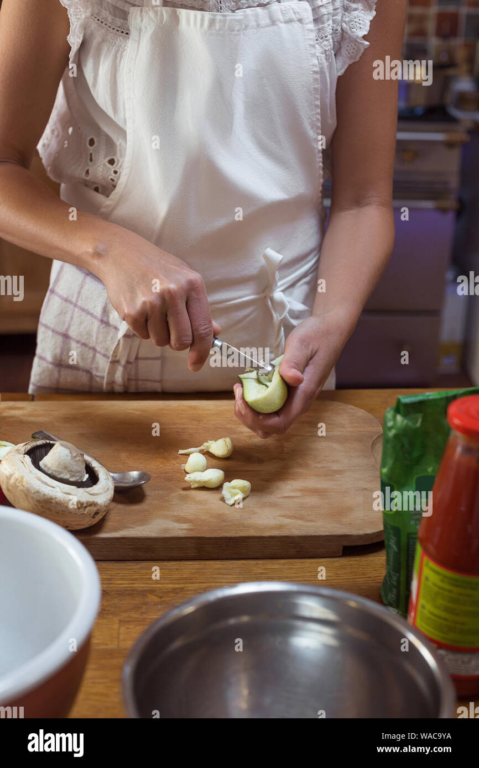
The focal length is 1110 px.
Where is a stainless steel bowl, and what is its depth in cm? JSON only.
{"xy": [282, 659], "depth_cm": 91.8}
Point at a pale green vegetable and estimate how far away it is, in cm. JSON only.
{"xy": [264, 389], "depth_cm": 125.4}
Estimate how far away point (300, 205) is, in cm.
144.9
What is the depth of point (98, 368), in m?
1.47
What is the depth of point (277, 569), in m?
1.10
